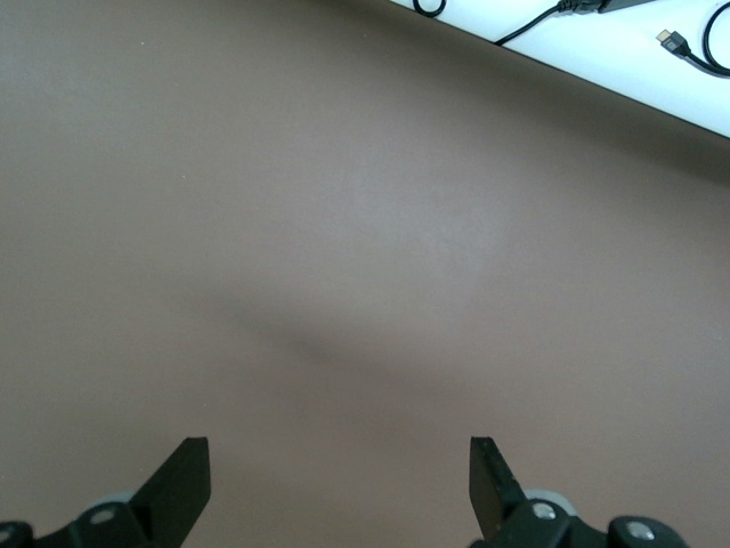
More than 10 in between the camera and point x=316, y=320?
yes
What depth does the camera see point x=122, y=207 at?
0.544 m
